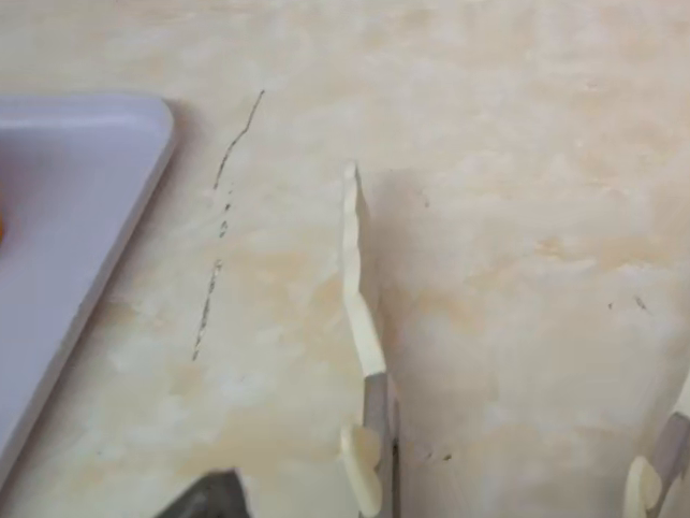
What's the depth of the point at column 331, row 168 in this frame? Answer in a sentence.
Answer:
Looking through the camera, the point at column 331, row 168 is about 341 mm away.
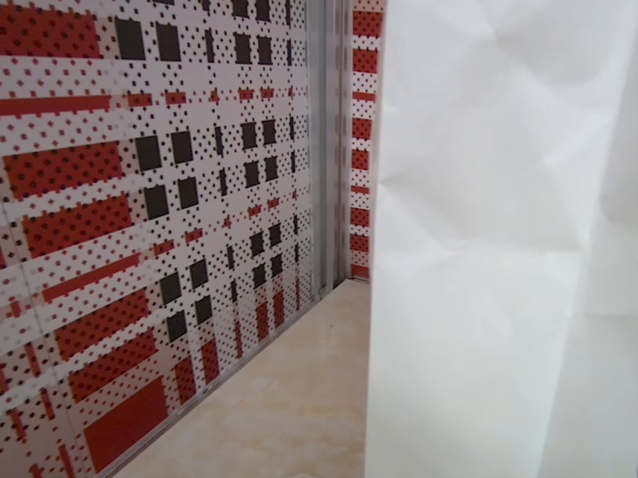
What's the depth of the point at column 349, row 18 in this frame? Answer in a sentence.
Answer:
Looking through the camera, the point at column 349, row 18 is about 495 mm away.
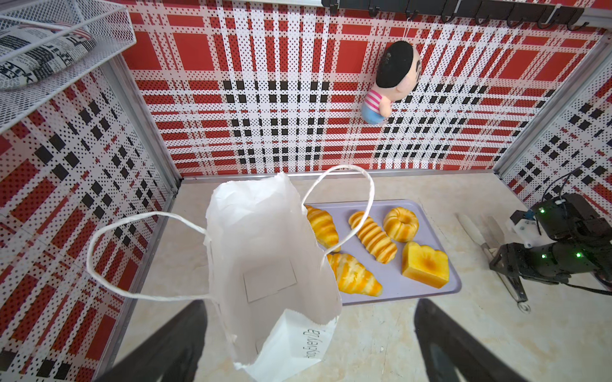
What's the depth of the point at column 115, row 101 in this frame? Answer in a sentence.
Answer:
Looking through the camera, the point at column 115, row 101 is about 483 mm away.
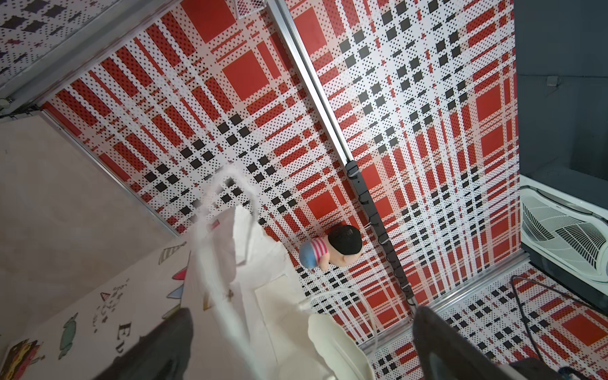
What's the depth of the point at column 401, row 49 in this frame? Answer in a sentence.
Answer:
Looking through the camera, the point at column 401, row 49 is about 507 mm away.
